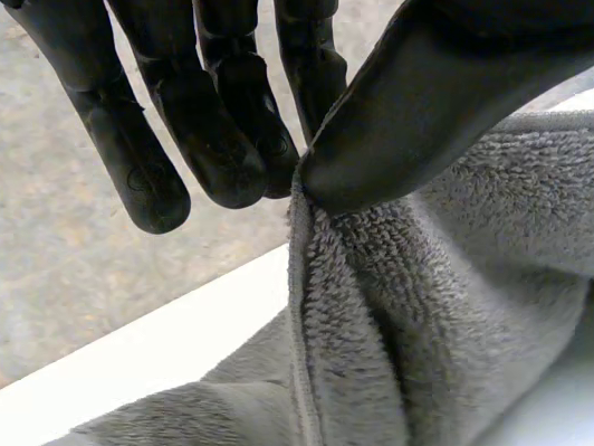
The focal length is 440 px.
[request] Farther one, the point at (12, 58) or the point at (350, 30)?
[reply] the point at (350, 30)
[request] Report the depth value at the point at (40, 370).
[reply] approximately 58.7cm
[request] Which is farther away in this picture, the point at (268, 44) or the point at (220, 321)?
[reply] the point at (268, 44)
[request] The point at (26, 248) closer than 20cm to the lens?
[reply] no
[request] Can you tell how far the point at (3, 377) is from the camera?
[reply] approximately 58.1cm
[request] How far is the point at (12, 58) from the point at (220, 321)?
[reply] approximately 42.4cm
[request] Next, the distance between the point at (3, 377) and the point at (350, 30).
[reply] approximately 71.1cm
